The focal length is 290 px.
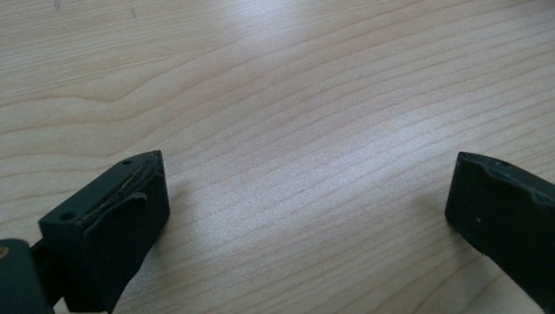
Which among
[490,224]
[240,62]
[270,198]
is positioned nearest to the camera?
[490,224]

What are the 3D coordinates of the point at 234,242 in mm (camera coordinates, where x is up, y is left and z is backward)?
(-28, 14, -92)

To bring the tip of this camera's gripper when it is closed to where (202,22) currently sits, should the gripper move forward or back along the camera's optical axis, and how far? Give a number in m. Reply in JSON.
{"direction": "forward", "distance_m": 0.020}

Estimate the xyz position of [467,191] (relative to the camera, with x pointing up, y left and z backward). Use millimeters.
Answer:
(-9, -50, -74)

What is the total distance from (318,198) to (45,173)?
0.325ft

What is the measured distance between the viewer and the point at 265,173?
0.10m

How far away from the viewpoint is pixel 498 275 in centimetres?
8.7

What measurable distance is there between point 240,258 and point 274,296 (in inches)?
0.61

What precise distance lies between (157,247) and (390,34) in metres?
0.13

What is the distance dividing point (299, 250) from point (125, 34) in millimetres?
123

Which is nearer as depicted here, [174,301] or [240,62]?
[174,301]

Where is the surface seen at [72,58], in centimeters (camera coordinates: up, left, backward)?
(4.4, 9.1, -12.5)

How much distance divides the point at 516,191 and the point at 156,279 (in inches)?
3.85

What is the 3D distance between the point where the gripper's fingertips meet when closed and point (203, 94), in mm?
52

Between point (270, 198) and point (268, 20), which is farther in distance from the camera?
point (268, 20)

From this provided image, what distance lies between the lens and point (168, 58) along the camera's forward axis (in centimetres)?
12.4

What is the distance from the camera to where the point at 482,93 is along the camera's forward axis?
0.379 feet

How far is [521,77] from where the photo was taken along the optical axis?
0.12 m

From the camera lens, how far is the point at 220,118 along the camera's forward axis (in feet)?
0.37

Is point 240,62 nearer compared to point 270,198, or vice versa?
point 270,198

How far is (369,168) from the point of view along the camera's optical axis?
0.337 ft

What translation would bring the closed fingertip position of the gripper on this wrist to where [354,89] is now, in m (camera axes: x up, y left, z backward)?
(0.035, -0.022, -0.003)

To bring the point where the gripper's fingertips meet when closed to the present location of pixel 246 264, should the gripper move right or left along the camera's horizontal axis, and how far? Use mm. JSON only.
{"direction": "left", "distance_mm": 19}

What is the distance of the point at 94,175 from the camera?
0.10 metres

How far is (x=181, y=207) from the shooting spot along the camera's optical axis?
97mm

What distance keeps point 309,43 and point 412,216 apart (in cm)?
8.4

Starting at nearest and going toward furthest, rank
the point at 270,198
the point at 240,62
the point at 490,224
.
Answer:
the point at 490,224 < the point at 270,198 < the point at 240,62
